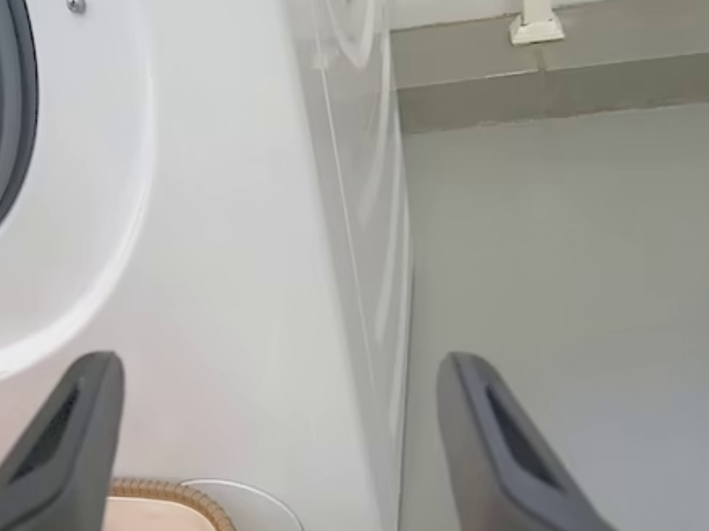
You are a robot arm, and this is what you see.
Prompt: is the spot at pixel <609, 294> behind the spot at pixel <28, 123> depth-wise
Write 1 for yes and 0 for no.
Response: 1

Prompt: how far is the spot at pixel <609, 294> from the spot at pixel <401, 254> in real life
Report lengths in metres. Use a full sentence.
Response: Taking depth into account, the spot at pixel <401, 254> and the spot at pixel <609, 294> are 0.23 metres apart.

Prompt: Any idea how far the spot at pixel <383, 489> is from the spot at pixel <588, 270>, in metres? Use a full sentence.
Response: The real-world distance between the spot at pixel <383, 489> and the spot at pixel <588, 270> is approximately 0.46 metres.

